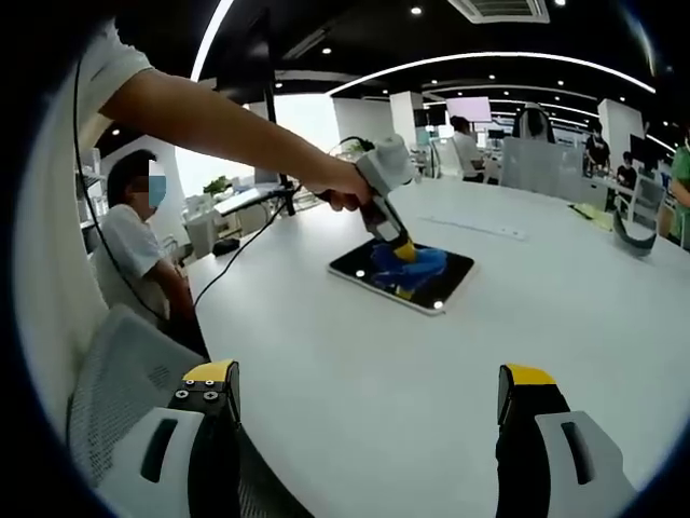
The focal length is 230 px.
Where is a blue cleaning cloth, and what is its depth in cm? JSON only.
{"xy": [408, 275], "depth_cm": 35.4}
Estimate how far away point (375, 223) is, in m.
0.323
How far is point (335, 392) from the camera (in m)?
0.199
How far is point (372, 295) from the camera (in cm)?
33.5
